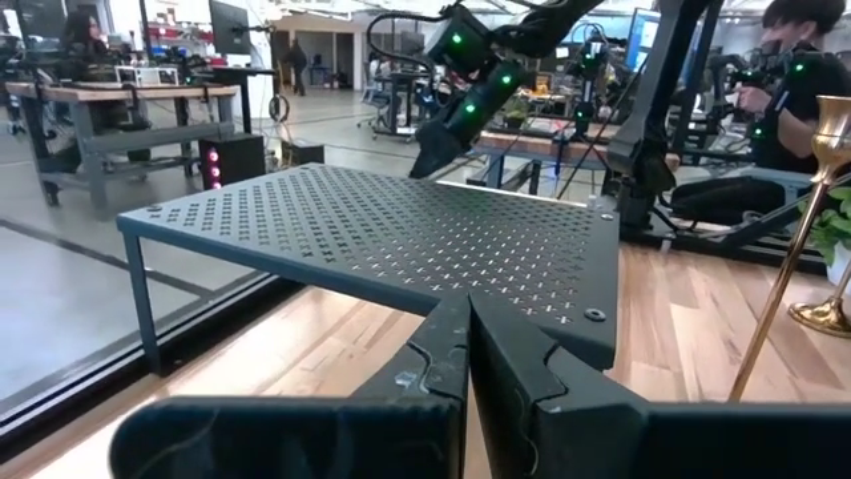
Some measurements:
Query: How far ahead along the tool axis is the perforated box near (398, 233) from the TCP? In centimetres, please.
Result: 18.3 centimetres
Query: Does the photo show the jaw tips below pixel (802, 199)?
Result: yes
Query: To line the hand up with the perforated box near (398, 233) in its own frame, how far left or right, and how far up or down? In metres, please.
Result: left: 0.031 metres, then down: 0.038 metres
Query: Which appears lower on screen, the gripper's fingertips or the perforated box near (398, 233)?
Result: the gripper's fingertips
